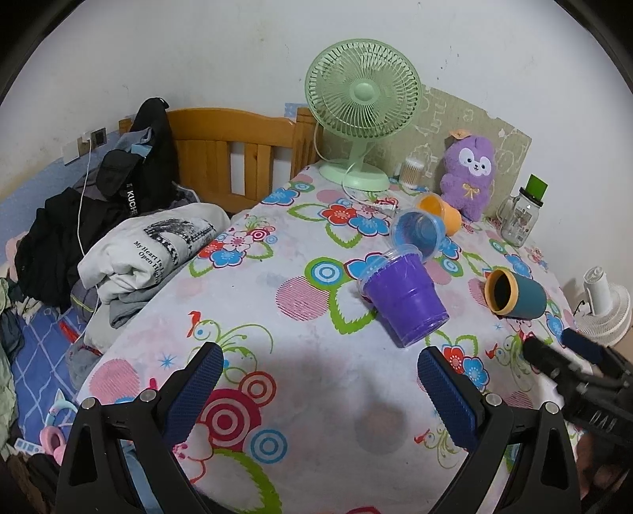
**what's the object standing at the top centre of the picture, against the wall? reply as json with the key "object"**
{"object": "green fan"}

**Would you say the spot at pixel 178,159 or the spot at pixel 336,69 is farther from the camera?**
spot at pixel 178,159

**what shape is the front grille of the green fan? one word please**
round

**The table located at 277,277 and the spot at pixel 331,384: which one is nearer to the camera?**
spot at pixel 331,384

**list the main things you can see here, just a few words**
fans, cups, plush toy, jar, floral cloth, clothes

**Of the two, the spot at pixel 453,259 and the spot at pixel 300,157, which is closest to the camera?**
spot at pixel 453,259

**What's the range from the camera to the spot at pixel 252,158? (Unit: inches) Leave out the unit.**
26.5

